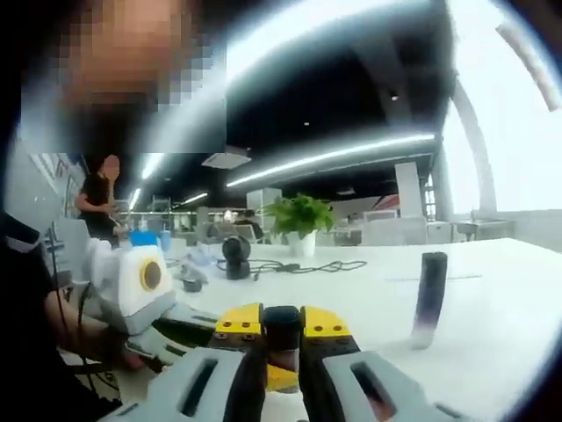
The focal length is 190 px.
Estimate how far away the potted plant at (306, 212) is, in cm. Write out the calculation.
Actual size ≈ 23.6 cm
Edge pixels: (285, 234), (320, 200)
Size in the image = √((320 − 285)² + (234 − 200)²) = 49 px
Depth = focal length × actual size ÷ size in the image = 190 × 23.6 ÷ 49 = 91.5 cm
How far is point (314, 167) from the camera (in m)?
4.442
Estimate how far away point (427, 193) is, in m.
3.959
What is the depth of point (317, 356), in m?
0.055
